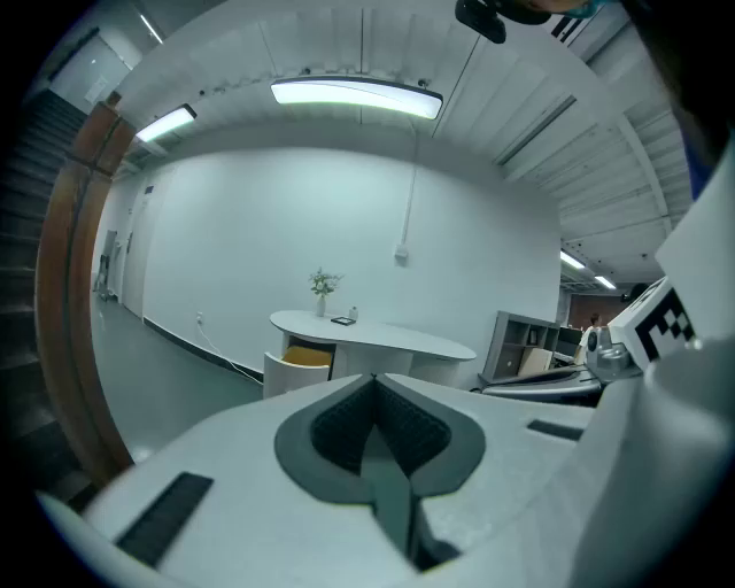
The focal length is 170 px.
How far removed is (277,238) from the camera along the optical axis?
127.2cm

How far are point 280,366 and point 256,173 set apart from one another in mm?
1700

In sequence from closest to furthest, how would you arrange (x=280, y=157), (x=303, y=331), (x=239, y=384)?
(x=303, y=331) → (x=239, y=384) → (x=280, y=157)

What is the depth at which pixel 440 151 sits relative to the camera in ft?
4.422

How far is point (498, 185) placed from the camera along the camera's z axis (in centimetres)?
138.5

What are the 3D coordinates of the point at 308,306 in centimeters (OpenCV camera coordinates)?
(-47.9, 11.9, 129.0)

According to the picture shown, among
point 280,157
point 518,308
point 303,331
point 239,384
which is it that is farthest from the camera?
point 518,308

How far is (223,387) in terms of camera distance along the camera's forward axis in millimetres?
1022

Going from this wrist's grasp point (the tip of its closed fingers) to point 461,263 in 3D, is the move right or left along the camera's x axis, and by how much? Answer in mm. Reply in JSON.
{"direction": "right", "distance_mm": 758}

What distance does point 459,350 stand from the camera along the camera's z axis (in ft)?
2.930

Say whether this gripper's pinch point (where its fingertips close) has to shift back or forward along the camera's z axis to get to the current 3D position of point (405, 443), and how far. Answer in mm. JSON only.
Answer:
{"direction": "back", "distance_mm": 36}

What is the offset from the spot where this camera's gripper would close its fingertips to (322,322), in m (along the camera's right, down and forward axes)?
(-0.291, 0.131, 0.878)

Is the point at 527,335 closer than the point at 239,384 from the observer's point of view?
No

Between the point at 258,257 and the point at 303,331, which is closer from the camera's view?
the point at 303,331

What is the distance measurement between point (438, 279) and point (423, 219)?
50.7 cm

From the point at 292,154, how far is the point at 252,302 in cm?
138.0

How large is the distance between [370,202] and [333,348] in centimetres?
112.4

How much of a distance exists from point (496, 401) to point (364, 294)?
1.258 metres

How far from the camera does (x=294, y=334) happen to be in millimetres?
705

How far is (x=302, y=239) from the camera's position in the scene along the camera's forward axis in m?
1.284

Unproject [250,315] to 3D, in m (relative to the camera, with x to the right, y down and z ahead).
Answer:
(-0.989, 0.204, 1.264)

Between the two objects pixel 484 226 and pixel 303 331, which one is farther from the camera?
pixel 484 226

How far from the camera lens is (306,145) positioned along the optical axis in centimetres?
128.1

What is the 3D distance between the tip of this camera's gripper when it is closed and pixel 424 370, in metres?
0.908

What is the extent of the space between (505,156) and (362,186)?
158.8 cm

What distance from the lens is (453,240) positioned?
1354 millimetres

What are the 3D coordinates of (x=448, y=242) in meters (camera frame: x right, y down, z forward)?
(0.652, -0.401, 1.352)
